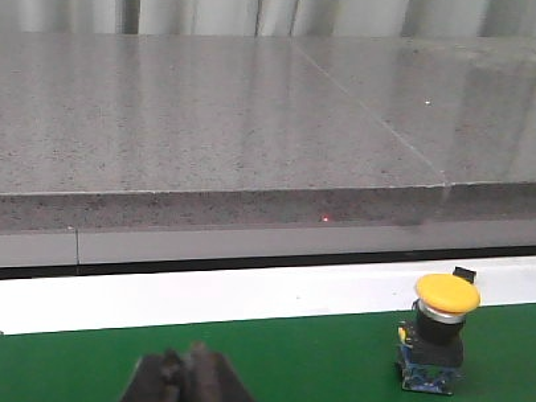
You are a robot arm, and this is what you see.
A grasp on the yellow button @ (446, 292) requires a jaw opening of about 3.7 cm.
